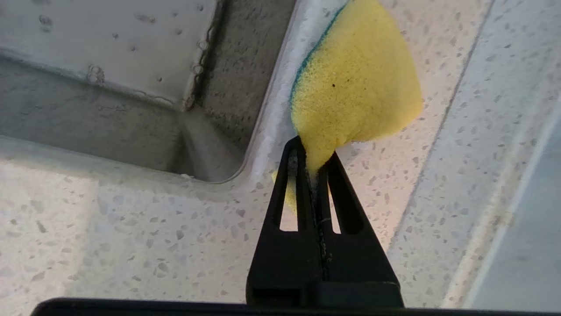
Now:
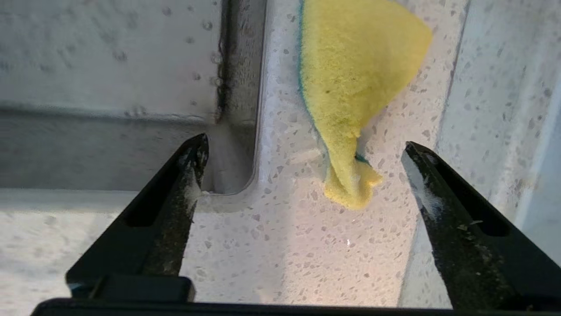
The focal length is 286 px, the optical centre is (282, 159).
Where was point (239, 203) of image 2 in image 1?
[224, 194]
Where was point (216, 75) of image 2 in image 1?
[197, 62]
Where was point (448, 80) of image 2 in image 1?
[443, 115]
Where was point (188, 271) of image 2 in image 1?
[148, 262]
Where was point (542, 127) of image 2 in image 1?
[524, 172]
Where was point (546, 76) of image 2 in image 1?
[533, 127]
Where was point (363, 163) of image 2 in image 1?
moved
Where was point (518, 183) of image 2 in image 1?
[497, 219]
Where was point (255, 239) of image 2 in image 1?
[233, 237]
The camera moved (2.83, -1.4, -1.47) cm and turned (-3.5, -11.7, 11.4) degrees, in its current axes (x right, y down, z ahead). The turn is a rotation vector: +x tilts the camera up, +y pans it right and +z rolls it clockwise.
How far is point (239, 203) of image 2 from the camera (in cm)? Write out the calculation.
In image 1: (224, 194)
Lens distortion: small
Corrected for the turn = (224, 194) rotated by (3.5, 11.7, -11.4) degrees = (289, 181)
Shift in x = 289 - 239 = 50 px
Pixels from centre = 289 - 282 = 7 px
Depth = (focal length · move right - pixels from centre · move ahead) / shift = (286 · 2.83 - 7 · (-1.47)) / 50 = (809.38 - (-10.29)) / 50 = 819.67 / 50 = 16.4 cm
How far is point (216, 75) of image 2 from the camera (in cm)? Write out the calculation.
In image 1: (197, 62)
Lens distortion: small
Corrected for the turn = (197, 62) rotated by (3.5, 11.7, -11.4) degrees = (238, 60)
Shift in x = 238 - 216 = 22 px
Pixels from centre = 238 - 282 = -44 px
Depth = (focal length · move right - pixels from centre · move ahead) / shift = (286 · 2.83 - (-44) · (-1.47)) / 22 = (809.38 - 64.68) / 22 = 744.7 / 22 = 33.9 cm
